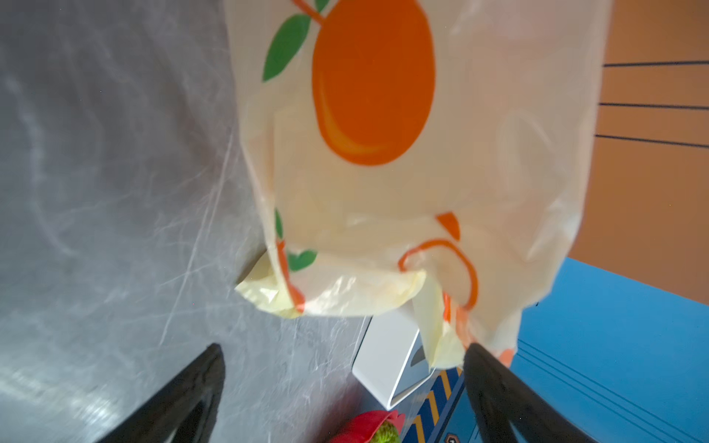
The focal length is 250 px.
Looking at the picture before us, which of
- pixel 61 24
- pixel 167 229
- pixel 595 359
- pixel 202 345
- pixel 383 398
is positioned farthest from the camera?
pixel 595 359

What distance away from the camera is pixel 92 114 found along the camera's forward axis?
9.7 cm

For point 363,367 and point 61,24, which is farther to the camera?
point 363,367

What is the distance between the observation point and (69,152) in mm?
95

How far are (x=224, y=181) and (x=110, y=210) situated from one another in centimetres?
4.9

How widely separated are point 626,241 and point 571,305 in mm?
179

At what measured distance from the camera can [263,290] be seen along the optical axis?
0.542ft

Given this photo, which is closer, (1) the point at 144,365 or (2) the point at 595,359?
(1) the point at 144,365

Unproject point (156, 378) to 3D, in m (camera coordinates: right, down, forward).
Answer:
(-0.112, 0.089, 0.146)

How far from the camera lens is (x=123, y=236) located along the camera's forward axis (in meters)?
0.115

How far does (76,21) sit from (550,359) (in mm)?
862

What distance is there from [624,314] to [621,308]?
1.3cm

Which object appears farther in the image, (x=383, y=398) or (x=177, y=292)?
(x=383, y=398)

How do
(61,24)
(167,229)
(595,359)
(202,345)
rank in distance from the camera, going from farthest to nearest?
(595,359) → (202,345) → (167,229) → (61,24)

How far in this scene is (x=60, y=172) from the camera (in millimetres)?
95

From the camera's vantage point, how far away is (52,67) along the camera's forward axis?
8.6cm

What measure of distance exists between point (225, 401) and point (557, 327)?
636 millimetres

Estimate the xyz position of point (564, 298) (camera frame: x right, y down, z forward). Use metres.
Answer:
(0.412, 0.142, 0.467)

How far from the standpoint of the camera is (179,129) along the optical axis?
11.8 centimetres

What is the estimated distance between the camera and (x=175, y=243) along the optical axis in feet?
0.431

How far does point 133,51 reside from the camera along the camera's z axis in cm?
9.9

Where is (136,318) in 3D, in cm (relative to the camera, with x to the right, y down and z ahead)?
(-10.9, 4.9, 12.9)

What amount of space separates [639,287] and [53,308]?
0.621 m
